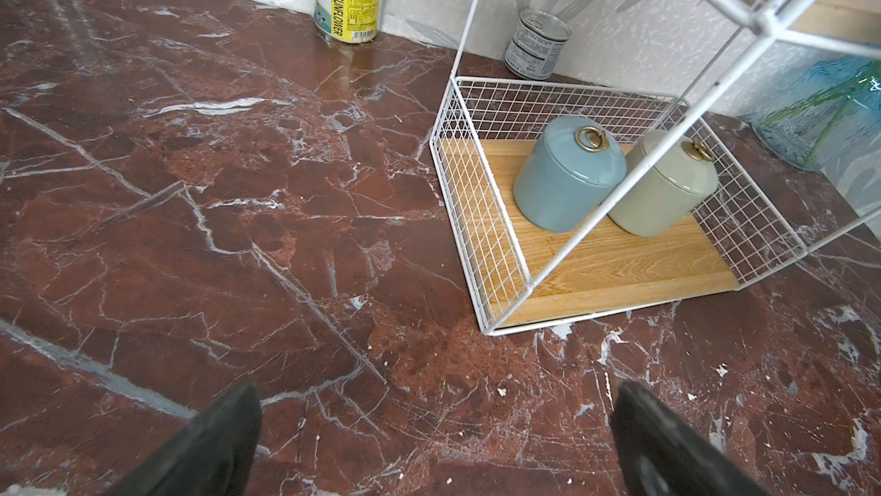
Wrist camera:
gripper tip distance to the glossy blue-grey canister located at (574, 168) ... 9.2 inches
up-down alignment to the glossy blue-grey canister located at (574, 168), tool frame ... 0.9 inches down
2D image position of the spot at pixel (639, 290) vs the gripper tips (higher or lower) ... higher
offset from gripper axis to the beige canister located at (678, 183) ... 8.3 inches to the right, 1.7 inches down
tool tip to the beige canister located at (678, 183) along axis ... 8.7 inches
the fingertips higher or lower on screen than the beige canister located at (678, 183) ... lower
